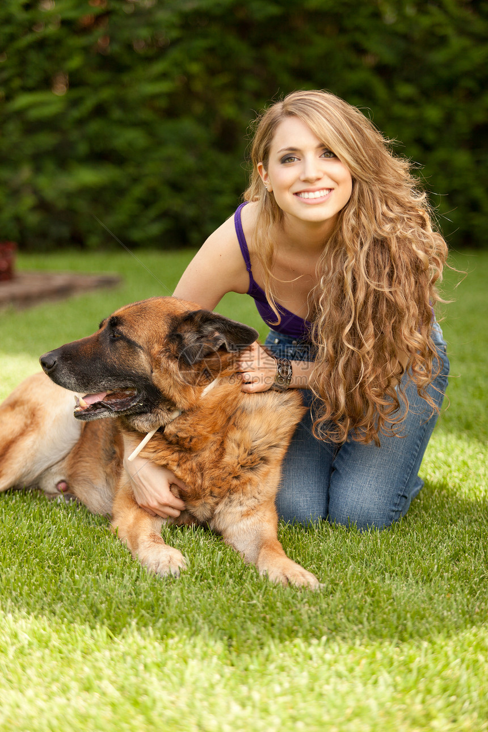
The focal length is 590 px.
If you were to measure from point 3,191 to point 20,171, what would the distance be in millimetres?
446

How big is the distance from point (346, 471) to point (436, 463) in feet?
2.26

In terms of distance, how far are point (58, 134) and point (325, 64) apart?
547cm

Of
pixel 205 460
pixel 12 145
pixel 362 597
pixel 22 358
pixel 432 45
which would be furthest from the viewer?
pixel 432 45

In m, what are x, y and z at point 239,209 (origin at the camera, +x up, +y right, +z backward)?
(0.79, -0.02, -2.99)

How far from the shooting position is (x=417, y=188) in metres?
3.28

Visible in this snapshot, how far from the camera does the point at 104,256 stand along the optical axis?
1088cm

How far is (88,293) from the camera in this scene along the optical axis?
798 centimetres

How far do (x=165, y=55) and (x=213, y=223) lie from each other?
3116mm

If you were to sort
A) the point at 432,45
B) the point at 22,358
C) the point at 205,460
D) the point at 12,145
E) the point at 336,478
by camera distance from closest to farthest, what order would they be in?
the point at 205,460, the point at 336,478, the point at 22,358, the point at 12,145, the point at 432,45

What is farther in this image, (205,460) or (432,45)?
(432,45)

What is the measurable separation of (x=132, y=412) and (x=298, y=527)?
89 cm

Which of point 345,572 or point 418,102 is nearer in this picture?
point 345,572

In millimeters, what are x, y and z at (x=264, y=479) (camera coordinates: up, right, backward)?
(-471, 84, -2473)

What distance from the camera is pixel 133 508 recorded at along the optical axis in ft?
8.14

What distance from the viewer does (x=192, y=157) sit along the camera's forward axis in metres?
11.5

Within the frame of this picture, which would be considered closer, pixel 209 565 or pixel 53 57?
pixel 209 565

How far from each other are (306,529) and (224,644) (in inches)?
39.2

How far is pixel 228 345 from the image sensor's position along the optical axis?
2.43m

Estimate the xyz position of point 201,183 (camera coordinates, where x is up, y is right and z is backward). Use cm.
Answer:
(352, -81, -1145)

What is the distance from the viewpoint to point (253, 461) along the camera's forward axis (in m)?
2.46

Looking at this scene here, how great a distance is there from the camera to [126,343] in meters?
2.47

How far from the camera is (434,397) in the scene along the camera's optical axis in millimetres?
2969
